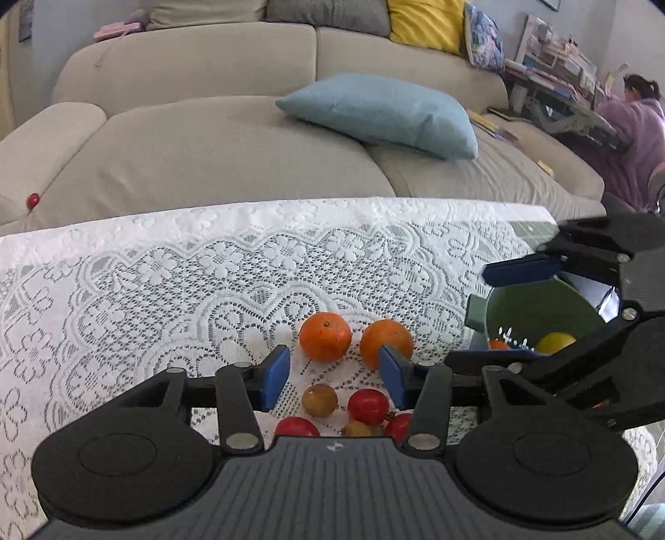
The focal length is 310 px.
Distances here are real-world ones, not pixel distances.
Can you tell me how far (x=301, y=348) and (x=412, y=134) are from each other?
21.07 inches

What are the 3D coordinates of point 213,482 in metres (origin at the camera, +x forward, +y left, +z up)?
(0.045, 0.022, -0.038)

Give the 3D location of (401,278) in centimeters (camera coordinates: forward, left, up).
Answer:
(35.7, -7.8, -0.1)

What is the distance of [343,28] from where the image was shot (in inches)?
34.69

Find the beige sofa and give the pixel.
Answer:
(33, 200)

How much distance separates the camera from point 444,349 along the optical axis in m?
0.292

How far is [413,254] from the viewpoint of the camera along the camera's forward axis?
39.1 cm

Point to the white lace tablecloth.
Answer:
(166,291)

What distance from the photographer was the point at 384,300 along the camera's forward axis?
330 millimetres

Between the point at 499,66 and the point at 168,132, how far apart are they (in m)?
1.444

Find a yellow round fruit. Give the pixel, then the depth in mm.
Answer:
(555, 343), 249 mm

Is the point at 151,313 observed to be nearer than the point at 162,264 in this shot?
Yes

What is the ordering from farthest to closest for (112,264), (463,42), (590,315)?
(463,42), (112,264), (590,315)

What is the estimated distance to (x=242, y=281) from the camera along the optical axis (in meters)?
0.318

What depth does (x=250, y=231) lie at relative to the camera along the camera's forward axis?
37.6cm

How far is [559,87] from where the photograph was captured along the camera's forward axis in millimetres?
882

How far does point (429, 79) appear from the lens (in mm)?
1040

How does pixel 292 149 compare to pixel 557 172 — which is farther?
pixel 557 172

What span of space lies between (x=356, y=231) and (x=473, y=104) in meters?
1.211

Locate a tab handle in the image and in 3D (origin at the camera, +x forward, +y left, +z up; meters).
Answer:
(476,313), at (0.219, -0.109, -0.027)

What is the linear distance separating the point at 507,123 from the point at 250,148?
3.702 feet
